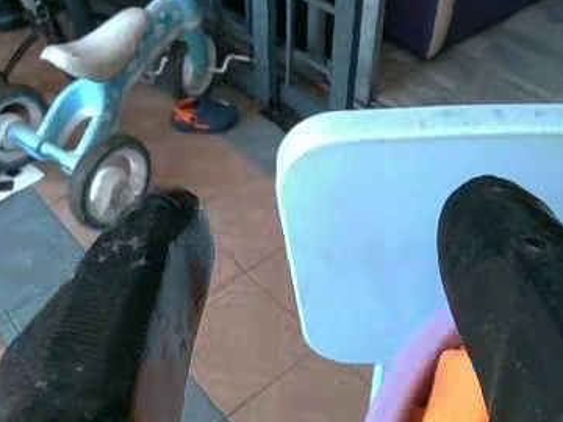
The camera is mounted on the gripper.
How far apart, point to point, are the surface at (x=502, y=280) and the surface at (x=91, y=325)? Looks like 1.9 in.
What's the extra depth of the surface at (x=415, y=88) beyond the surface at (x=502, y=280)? About 52.0 in.
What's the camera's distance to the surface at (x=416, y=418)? About 11.4 in.
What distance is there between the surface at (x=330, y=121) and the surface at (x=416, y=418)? It comes to 6.2 in.
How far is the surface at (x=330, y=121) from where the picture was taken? It's about 13.6 in away.
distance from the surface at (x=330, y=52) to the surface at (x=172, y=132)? approx 14.5 in
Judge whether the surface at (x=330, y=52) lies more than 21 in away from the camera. Yes
